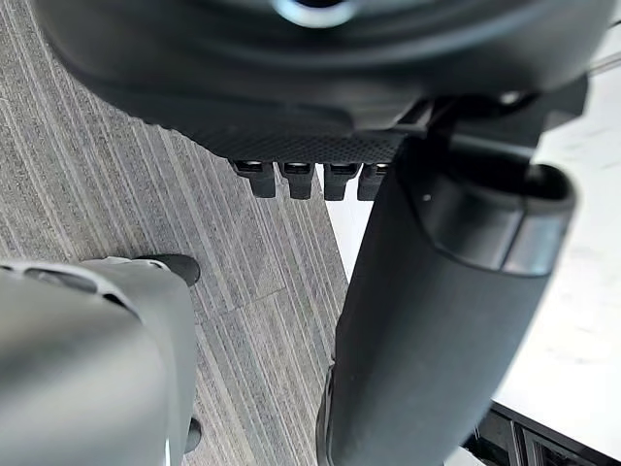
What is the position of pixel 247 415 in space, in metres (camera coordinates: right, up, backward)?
(-0.155, -0.336, -0.585)

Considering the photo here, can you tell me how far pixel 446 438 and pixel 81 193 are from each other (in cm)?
58.2

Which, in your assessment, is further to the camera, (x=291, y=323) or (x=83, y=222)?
(x=291, y=323)

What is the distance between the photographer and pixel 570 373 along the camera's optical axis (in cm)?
30.8

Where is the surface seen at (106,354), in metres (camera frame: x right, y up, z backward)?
(-0.110, -0.054, -0.145)

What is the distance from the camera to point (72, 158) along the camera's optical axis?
0.45m

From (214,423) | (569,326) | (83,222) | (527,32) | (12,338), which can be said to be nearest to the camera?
(527,32)

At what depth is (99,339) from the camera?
0.15 meters

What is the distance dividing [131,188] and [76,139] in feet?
0.34

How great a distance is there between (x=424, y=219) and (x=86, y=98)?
24.02 inches

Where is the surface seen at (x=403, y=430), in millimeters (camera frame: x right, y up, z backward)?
(16, -37, -59)

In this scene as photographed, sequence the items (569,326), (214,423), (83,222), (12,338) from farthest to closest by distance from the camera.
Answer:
(214,423) → (83,222) → (569,326) → (12,338)

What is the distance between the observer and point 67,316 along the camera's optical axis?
14.6 cm

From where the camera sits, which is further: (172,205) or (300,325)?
(300,325)

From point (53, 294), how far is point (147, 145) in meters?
0.42

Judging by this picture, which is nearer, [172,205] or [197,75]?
[197,75]

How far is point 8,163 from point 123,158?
14.9cm

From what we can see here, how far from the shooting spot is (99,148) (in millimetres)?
462

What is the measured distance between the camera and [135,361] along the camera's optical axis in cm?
16.1

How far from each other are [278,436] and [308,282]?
1.084 feet

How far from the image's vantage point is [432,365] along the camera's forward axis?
0.05 meters

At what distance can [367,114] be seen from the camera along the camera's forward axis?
49 mm

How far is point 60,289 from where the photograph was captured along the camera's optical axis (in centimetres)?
16.7
